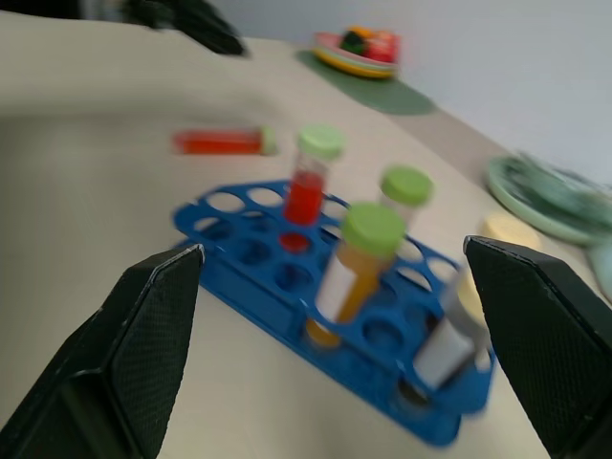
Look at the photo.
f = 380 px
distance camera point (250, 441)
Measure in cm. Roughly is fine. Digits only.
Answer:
21
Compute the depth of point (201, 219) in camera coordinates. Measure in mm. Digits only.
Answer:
283
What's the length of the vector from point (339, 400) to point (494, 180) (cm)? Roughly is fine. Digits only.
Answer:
40
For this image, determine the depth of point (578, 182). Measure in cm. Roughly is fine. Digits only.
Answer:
47
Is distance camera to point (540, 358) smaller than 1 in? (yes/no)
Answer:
No.
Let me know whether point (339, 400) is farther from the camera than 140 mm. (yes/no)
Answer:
Yes.
